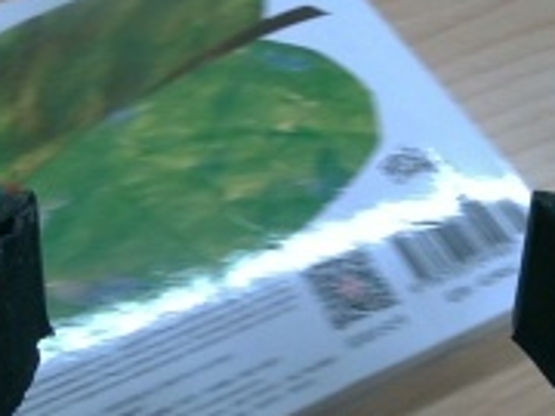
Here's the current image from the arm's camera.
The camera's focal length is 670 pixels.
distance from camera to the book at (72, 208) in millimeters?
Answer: 139 mm
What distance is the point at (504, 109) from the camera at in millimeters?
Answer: 188 mm
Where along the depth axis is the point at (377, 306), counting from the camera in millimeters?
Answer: 139 mm
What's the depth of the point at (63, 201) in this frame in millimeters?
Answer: 139 mm
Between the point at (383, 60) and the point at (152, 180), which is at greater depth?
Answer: The point at (383, 60)
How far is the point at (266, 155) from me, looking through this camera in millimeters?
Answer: 151 mm
